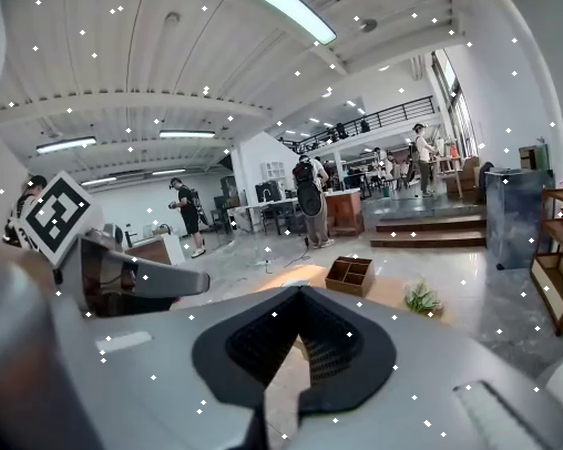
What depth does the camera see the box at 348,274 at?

72cm

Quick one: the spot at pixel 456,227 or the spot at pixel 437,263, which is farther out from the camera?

the spot at pixel 456,227

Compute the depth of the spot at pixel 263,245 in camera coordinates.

328cm

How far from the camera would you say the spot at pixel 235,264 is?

264cm

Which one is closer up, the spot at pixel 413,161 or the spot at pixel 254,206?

the spot at pixel 413,161

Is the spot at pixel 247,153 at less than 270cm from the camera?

no

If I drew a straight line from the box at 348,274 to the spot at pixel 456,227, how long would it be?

190cm

